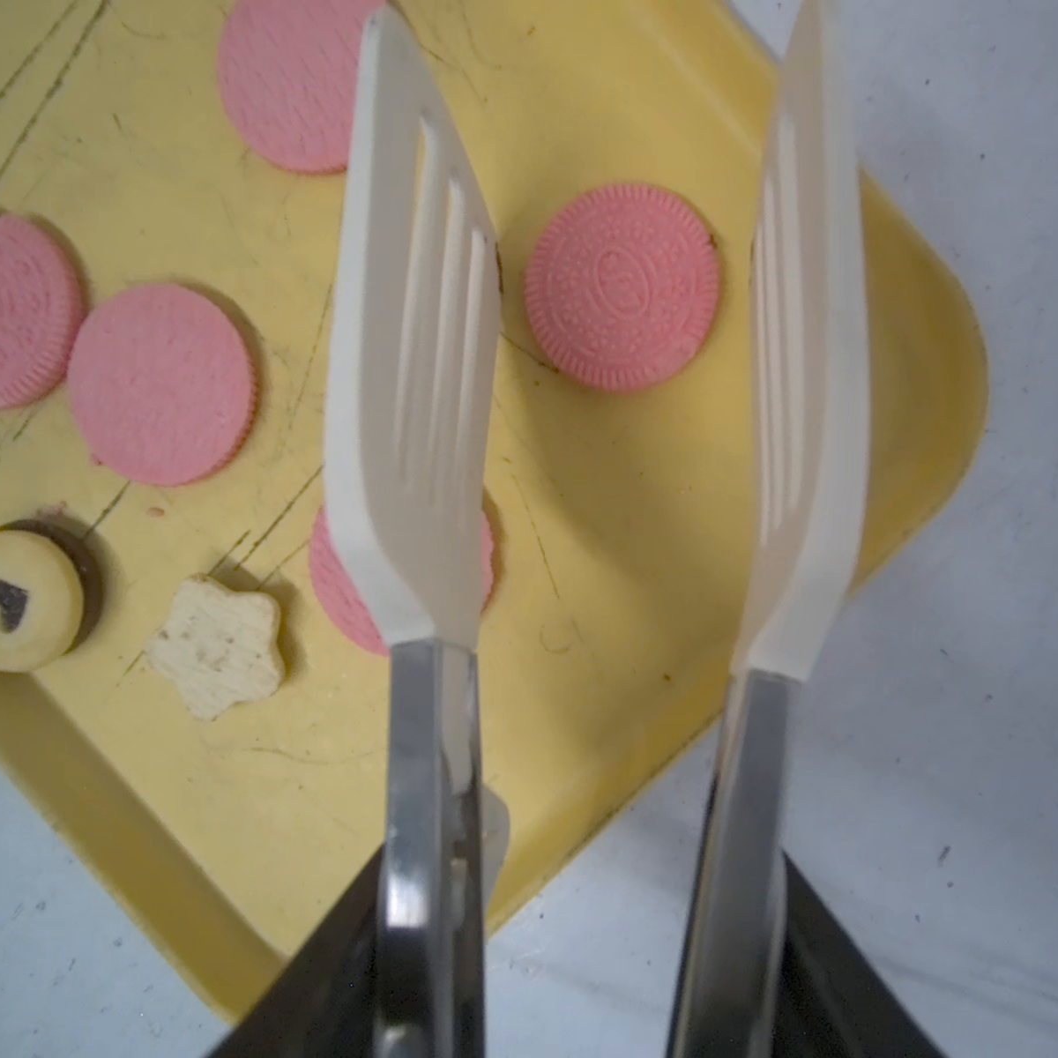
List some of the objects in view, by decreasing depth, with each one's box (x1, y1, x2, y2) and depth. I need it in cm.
pink round cookie: [309, 507, 495, 656]; 13.7 cm
pink round cookie: [68, 284, 257, 487]; 13.6 cm
star-shaped cookie: [145, 577, 286, 720]; 13.6 cm
pink round cookie: [217, 0, 382, 174]; 13.4 cm
pink round cookie: [525, 184, 720, 392]; 13.3 cm

